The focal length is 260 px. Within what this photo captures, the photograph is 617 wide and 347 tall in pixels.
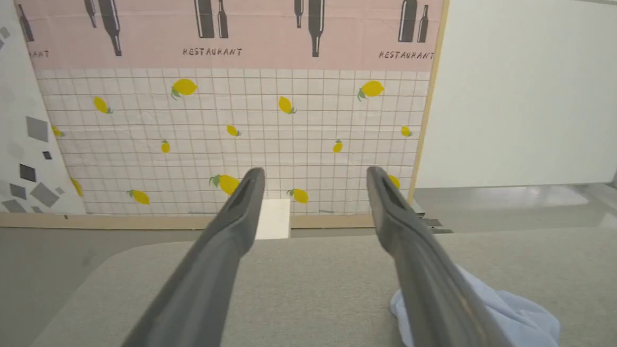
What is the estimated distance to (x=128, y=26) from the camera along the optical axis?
685mm

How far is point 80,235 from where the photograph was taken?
98.1cm

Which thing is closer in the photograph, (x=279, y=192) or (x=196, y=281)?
(x=196, y=281)

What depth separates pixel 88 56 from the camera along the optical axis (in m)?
0.714

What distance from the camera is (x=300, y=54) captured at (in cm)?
75.4

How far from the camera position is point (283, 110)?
82.8 cm

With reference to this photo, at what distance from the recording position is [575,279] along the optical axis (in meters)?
0.388

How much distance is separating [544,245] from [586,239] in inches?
4.08

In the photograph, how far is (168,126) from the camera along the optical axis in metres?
0.828

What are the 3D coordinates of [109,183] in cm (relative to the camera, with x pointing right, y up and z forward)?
(-71.7, -3.5, 91.0)

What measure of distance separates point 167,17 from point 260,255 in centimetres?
70.3

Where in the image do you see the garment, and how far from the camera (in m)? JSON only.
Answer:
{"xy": [523, 321], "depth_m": 0.287}

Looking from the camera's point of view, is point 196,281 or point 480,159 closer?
point 196,281

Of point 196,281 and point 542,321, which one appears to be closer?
point 196,281

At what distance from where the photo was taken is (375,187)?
0.314 feet

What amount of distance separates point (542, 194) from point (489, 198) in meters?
0.288

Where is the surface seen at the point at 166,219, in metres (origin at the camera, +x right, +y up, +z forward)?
(-0.548, -0.177, 0.996)

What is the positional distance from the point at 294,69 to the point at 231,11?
0.773ft
